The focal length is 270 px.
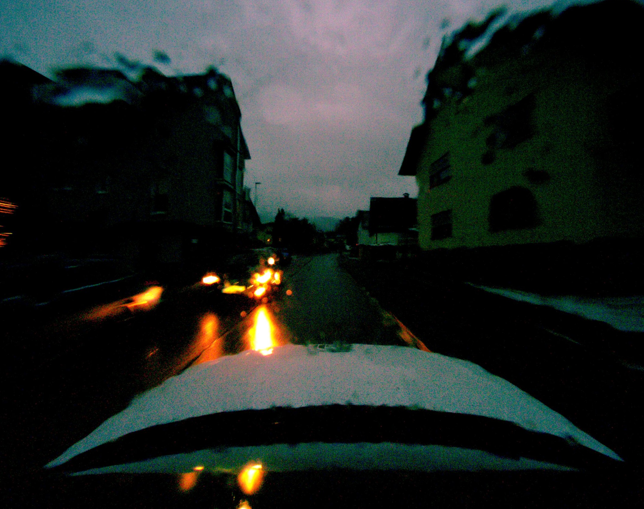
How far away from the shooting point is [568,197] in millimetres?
7128

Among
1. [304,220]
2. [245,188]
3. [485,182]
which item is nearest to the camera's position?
[485,182]

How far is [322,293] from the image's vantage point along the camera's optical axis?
8455 mm

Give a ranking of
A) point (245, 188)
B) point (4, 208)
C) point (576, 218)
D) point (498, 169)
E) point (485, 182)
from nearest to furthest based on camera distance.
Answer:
point (4, 208)
point (576, 218)
point (498, 169)
point (485, 182)
point (245, 188)

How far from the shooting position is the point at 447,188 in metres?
13.0

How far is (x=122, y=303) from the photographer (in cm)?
438

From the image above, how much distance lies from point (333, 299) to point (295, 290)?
189 centimetres

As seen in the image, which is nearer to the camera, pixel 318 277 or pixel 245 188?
pixel 318 277

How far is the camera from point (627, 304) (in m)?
4.50

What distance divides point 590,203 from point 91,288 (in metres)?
10.6

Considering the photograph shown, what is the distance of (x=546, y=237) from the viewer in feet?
25.7

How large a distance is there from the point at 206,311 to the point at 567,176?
10.2m

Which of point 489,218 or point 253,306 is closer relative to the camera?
point 253,306

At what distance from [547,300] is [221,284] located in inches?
274

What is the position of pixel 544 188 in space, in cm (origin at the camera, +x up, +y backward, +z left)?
(197, -782, -669)

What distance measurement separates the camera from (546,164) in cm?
772

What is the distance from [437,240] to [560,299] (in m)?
9.27

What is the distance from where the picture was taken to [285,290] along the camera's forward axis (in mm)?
8937

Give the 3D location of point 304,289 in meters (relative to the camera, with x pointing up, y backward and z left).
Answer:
(-1.20, -9.23, 0.62)

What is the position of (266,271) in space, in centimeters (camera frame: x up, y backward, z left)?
(-46, -762, 157)

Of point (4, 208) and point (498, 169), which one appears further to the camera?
point (498, 169)

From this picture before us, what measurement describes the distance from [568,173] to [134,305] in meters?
10.7

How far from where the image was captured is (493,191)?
9940 mm
